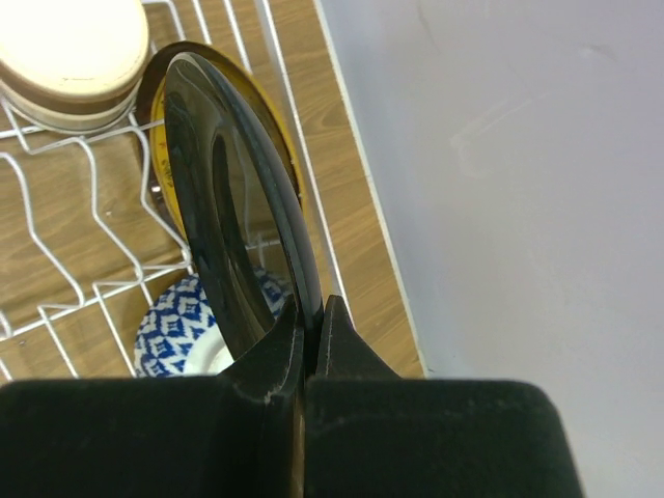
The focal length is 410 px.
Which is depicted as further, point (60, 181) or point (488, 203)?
point (488, 203)

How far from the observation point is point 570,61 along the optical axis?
0.252m

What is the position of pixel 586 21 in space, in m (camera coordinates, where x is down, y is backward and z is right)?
(-0.135, -0.236, 0.148)

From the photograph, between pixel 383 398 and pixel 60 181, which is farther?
pixel 60 181

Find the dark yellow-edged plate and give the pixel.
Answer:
[158, 78]

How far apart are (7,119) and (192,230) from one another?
150 millimetres

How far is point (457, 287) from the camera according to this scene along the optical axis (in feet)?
1.410

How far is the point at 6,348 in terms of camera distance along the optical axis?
0.857 ft

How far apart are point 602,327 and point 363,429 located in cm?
36.0

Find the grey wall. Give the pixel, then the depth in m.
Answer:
[498, 156], 0.322 m

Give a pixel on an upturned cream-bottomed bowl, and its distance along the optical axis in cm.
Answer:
(73,53), 17.3 cm

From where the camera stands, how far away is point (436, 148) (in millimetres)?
367

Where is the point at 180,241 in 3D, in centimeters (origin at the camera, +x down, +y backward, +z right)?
(-0.8, -30.7, -11.7)

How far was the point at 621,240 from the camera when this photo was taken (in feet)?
0.909

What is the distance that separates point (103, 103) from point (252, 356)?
0.169 meters

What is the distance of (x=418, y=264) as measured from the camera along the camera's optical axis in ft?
1.505

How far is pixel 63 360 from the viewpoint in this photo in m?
0.279

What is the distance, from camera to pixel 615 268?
0.952 ft

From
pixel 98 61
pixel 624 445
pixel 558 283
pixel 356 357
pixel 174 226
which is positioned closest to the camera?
pixel 356 357

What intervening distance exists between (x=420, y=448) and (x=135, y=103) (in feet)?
0.919

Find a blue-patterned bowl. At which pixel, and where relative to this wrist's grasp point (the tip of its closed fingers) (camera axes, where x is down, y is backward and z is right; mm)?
(177, 332), offset (31, -104, -92)
